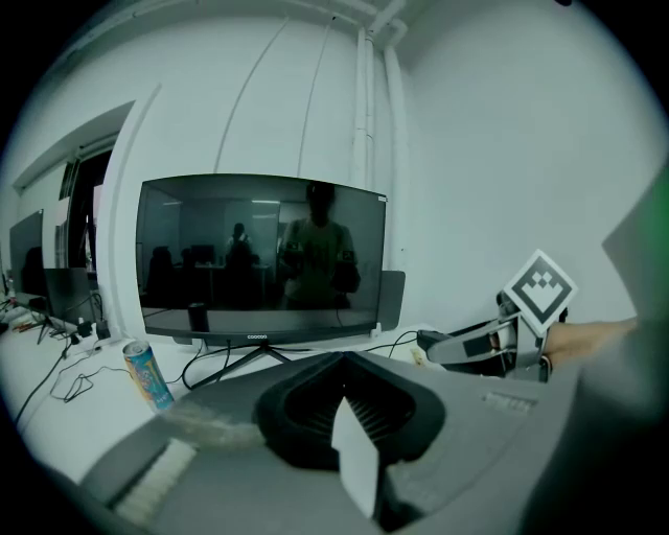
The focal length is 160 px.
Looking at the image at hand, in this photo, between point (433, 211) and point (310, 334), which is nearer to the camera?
point (310, 334)

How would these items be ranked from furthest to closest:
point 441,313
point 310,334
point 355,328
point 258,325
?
point 441,313 → point 355,328 → point 310,334 → point 258,325

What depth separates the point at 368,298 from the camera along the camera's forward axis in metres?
0.398

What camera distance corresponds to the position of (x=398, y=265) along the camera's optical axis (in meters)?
0.604

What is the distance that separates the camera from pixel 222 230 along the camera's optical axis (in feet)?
0.894

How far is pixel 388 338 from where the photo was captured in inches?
21.68

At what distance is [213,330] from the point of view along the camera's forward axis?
0.286m

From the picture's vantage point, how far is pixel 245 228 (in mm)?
287

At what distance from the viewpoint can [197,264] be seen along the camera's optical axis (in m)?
0.262

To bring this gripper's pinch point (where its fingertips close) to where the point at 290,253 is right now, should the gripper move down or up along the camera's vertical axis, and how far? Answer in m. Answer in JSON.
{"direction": "up", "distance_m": 0.088}

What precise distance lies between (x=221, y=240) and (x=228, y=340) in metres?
0.235

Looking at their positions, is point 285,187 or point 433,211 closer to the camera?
point 285,187

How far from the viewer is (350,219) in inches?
14.01

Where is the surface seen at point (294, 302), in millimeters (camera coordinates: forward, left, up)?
(339, 100, -73)

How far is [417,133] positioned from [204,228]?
1075 millimetres

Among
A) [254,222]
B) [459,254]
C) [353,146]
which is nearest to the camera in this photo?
[254,222]

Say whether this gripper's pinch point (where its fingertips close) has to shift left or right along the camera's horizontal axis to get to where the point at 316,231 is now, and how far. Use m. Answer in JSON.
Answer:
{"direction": "left", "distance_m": 0.058}

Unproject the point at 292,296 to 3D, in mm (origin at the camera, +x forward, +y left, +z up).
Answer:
(336, 103, -58)

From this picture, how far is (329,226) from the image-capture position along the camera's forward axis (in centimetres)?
34.2

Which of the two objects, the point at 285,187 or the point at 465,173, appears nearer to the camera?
the point at 285,187

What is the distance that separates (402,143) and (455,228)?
0.452 metres

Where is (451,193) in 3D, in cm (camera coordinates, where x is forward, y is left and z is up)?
(61.2, -52.7, 36.0)

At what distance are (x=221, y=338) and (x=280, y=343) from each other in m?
0.189

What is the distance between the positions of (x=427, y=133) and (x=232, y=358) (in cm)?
134.1

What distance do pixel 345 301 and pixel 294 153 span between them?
560mm

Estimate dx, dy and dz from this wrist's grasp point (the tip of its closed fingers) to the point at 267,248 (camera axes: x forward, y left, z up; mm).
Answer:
(197, 157, 98)

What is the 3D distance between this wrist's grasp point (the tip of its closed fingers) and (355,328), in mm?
308
